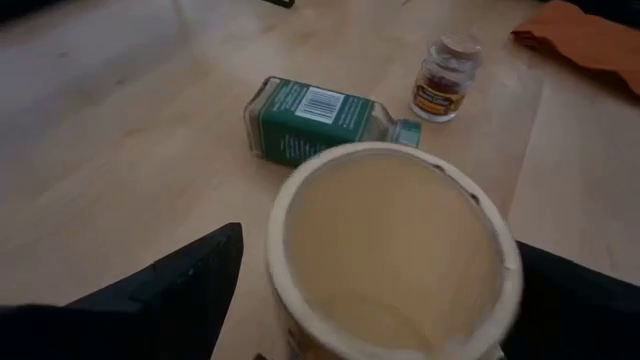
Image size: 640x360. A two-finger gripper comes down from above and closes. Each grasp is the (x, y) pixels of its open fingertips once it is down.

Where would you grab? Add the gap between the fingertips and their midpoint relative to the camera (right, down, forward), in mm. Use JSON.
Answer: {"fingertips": [[405, 68], [484, 94]], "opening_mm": 61, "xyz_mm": [93, -78, 246]}

